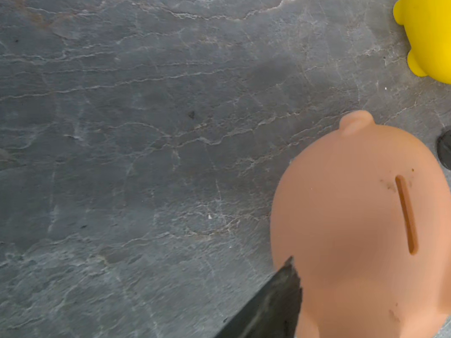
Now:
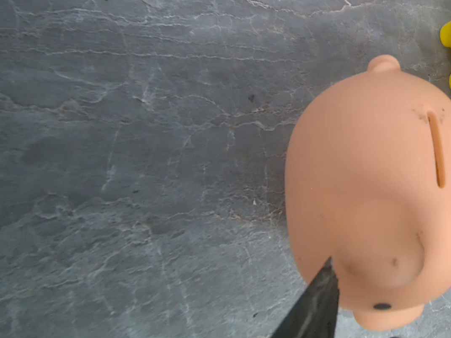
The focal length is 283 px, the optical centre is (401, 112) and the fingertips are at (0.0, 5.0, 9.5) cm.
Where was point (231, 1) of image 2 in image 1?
[155, 18]
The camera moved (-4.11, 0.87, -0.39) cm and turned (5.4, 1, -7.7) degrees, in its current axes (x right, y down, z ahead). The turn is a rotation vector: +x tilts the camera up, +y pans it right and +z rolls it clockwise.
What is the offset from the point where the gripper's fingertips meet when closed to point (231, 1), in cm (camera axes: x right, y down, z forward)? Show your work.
Match in image 1: (155, 18)
Lens distortion: small
Corrected for the turn = (155, 18) rotated by (-5.4, -1, 7.7) degrees = (167, 14)
Disparity in x = 167 - 231 = -64 px
Pixels from centre = 167 - 401 = -234 px
Depth = (focal length * move right - pixels from centre * move ahead) / disparity = (283 * (-4.11) - (-234) * (-0.39)) / (-64) = (-1163.13 - 91.26) / (-64) = -1254.39 / (-64) = 19.6 cm
Right of the camera: about -11.8 cm
Down from the camera: about -7.2 cm
Offset = (right, down, depth) - fingertips = (-11.8, -7.2, 19.6) - (0.0, 5.0, 9.5) = (-11.8, -12.2, 10.1) cm
Would the fingertips close on that exact spot? no
